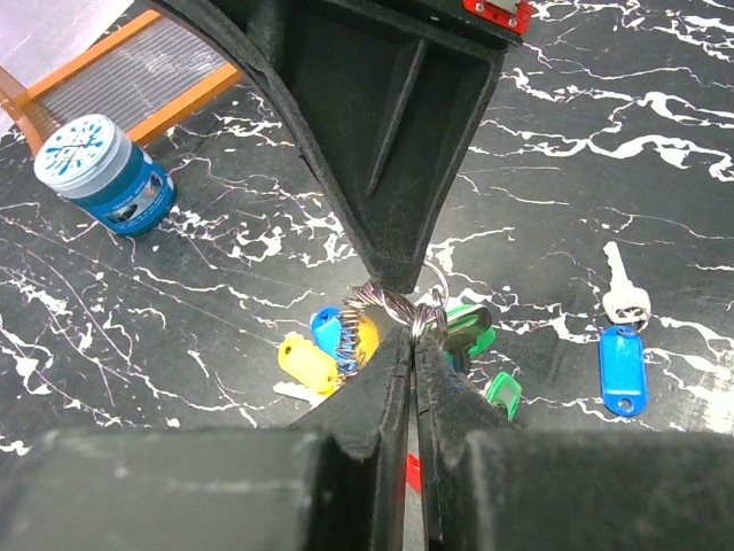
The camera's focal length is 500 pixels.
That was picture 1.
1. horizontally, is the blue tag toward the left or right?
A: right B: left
A
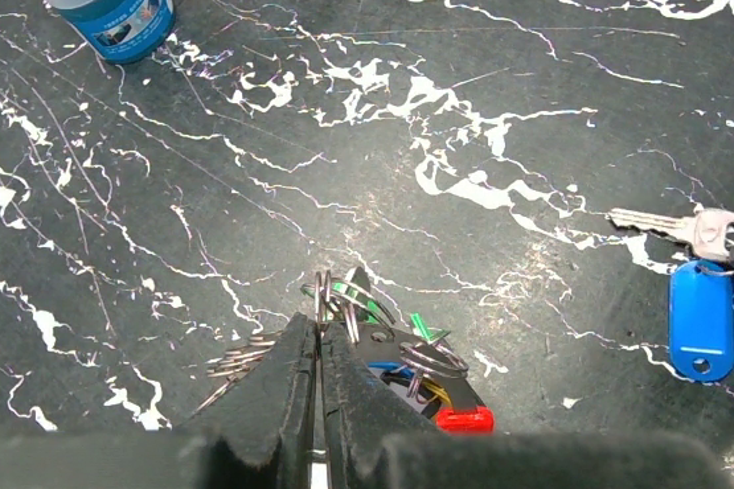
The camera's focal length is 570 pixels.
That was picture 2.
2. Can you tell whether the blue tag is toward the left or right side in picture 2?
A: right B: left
A
